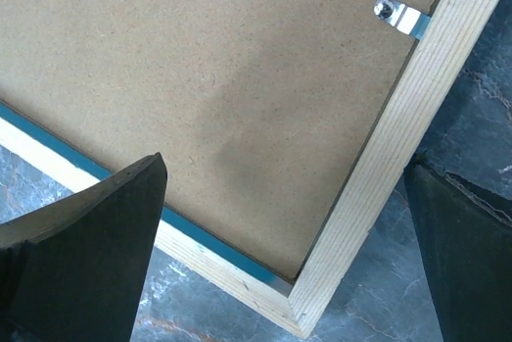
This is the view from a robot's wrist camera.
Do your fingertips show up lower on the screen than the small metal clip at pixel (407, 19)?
yes
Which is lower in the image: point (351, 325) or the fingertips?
point (351, 325)
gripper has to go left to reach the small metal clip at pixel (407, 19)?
no
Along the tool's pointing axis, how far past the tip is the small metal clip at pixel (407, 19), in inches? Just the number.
1
